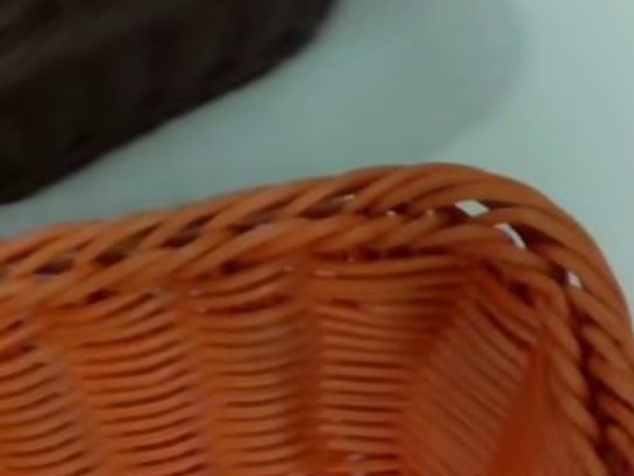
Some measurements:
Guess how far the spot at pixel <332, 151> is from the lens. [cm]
28.3
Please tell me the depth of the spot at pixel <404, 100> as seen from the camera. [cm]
28.5
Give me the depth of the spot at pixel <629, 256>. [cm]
26.6
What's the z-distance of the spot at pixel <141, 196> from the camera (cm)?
28.4
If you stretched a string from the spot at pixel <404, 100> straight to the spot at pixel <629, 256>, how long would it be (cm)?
7.1
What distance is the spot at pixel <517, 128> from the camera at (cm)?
28.0
